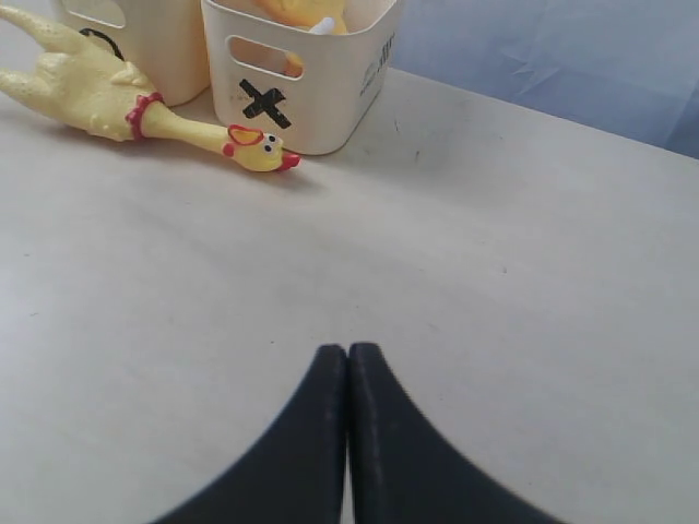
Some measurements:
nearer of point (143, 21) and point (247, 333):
point (247, 333)
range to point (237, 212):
509 millimetres
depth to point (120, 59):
564 millimetres
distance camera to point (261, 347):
407 millimetres
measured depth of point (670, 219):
581 millimetres
